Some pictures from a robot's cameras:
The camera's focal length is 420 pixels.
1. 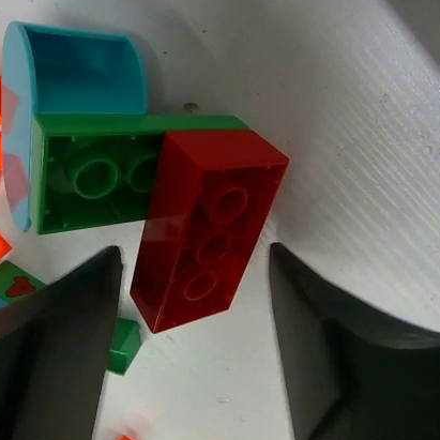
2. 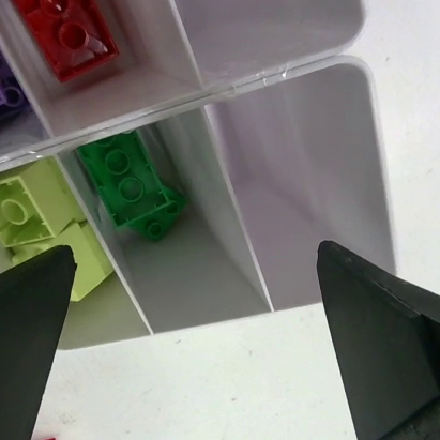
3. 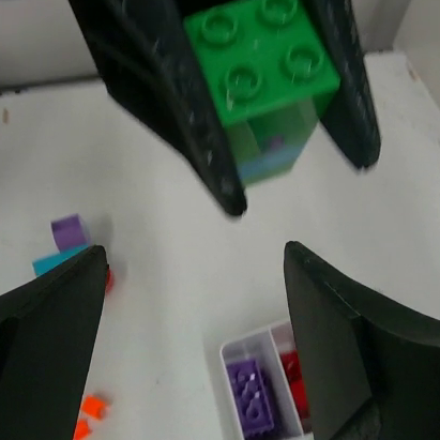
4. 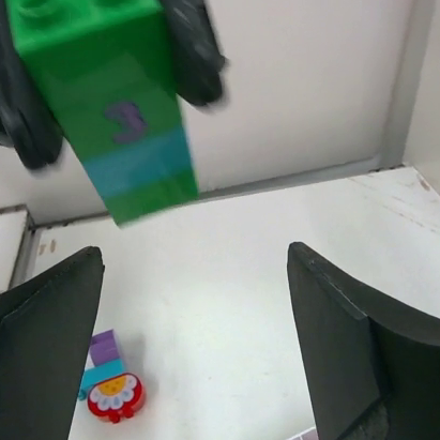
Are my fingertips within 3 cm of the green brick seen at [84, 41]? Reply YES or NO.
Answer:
NO
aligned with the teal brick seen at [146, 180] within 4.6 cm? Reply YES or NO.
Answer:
YES
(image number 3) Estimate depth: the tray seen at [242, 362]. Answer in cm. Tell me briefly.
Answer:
Approximately 41.8 cm.
